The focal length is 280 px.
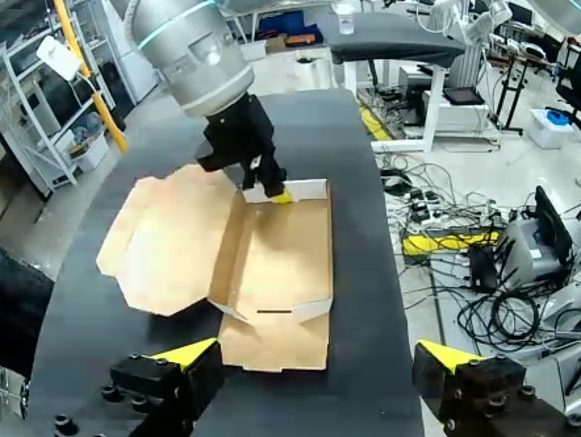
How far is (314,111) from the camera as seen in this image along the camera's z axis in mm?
637

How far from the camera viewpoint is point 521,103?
81.02 inches

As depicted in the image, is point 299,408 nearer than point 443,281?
Yes

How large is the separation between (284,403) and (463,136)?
6.376 ft

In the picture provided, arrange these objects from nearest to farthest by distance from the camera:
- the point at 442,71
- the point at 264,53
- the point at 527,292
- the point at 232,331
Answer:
the point at 232,331
the point at 527,292
the point at 442,71
the point at 264,53

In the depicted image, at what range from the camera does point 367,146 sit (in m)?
0.514

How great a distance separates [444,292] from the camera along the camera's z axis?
0.950m

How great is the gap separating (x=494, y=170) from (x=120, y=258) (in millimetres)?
1965

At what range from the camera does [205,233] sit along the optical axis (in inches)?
14.45

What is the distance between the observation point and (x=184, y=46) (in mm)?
230

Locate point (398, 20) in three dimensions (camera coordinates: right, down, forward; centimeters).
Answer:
(69.9, -141.3, 147.2)

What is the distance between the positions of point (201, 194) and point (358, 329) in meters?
0.294

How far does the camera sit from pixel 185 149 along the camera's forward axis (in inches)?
24.85

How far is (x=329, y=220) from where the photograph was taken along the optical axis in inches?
15.76

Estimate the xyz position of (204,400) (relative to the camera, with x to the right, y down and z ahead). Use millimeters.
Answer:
(-35, 67, 85)

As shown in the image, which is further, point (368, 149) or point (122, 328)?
point (368, 149)

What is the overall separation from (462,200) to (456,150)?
0.486 metres

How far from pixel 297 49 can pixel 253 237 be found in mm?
4089

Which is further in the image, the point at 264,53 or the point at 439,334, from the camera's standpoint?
the point at 264,53

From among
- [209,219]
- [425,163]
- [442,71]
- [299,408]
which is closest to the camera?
[299,408]

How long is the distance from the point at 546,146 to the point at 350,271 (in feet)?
8.004

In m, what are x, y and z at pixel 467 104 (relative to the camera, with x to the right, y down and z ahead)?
(1.109, -0.772, 1.425)

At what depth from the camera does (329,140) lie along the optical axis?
545mm
